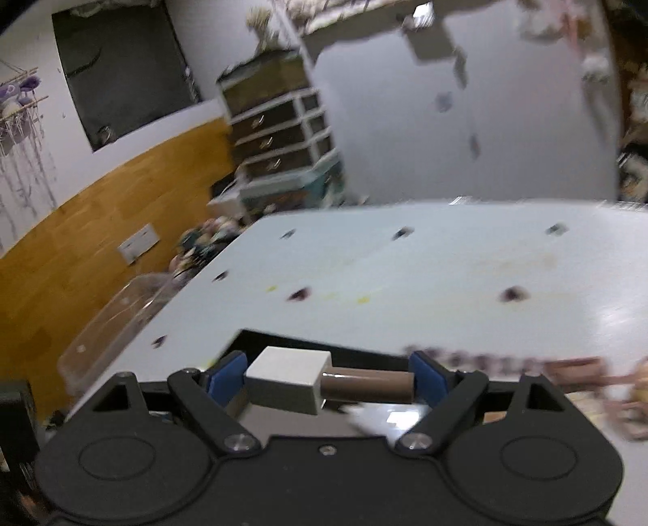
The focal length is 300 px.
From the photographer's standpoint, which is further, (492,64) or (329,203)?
(329,203)

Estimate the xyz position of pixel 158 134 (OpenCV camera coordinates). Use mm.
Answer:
(-737, -627, 1022)

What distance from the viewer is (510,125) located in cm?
80.3

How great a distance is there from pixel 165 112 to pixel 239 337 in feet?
4.441

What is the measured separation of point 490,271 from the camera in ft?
1.137

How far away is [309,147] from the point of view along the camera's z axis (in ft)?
3.291

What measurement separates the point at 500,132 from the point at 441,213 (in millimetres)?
661

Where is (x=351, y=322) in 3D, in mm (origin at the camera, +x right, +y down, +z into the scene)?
(25, 50, 362)

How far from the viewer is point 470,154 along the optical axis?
0.946 meters

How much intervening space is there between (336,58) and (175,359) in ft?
3.688

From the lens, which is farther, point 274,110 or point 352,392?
point 274,110

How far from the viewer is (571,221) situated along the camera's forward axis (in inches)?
14.20

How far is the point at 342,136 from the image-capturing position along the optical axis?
114.3 cm

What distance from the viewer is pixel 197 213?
1.243m

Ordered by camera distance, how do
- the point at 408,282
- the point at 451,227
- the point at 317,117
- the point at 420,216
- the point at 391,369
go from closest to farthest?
the point at 391,369
the point at 408,282
the point at 451,227
the point at 420,216
the point at 317,117

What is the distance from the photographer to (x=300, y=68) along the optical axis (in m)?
0.951

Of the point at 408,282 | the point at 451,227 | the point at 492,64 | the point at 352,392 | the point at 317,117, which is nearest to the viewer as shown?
the point at 352,392

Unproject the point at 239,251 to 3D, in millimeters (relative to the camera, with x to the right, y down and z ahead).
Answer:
(-201, -64, 646)

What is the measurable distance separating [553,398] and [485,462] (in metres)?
0.040

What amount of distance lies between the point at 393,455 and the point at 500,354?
255 millimetres

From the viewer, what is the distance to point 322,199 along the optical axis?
1.104 m

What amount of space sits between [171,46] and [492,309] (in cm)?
176.5

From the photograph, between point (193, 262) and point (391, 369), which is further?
point (193, 262)
